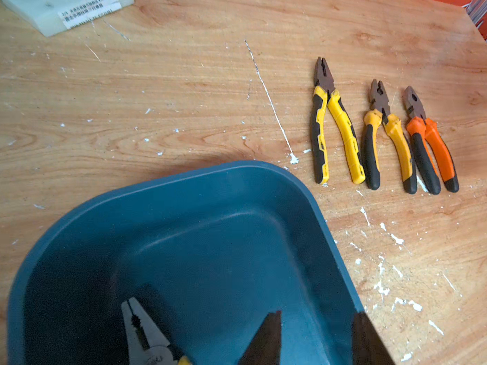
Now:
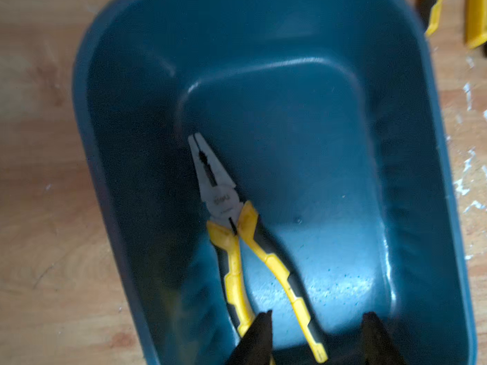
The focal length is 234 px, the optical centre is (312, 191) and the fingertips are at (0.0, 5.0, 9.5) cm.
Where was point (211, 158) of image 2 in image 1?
[145, 319]
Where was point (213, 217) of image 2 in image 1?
out of view
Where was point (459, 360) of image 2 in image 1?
out of view
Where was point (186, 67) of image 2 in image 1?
[124, 242]
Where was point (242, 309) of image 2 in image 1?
out of view
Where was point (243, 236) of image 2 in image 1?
out of view
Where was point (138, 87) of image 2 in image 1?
[74, 271]
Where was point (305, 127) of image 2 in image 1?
[238, 267]
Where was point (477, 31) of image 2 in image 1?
[357, 174]
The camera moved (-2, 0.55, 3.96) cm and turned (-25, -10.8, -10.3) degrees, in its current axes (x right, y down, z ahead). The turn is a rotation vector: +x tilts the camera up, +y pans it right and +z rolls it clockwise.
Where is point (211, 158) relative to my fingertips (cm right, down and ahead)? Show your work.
Same point in image 1: (145, 319)
Lens distortion: small, but non-square pixels can throw off triangulation
Estimated depth: about 15.2 cm
Right of the camera: about -6.5 cm
Down from the camera: about -2.0 cm
From the fingertips = (right, down, depth) - fingertips = (-6.5, -2.0, 15.2) - (0.0, 5.0, 9.5) = (-6.5, -7.0, 5.7) cm
Between the fingers? no
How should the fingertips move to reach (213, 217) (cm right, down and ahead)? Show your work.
Same point in image 1: out of view, so can't triangulate
Estimated depth: about 15.3 cm
Right of the camera = (x - centre x) * depth / focal length = (213 - 312) * 15.3 / 234 = -6.5 cm
Down from the camera = (y - centre y) * depth / focal length = (217 - 191) * 15.3 / 234 = 1.7 cm
From the fingertips = (right, down, depth) - fingertips = (-6.5, 1.7, 15.3) - (0.0, 5.0, 9.5) = (-6.5, -3.3, 5.8) cm
Between the fingers? no
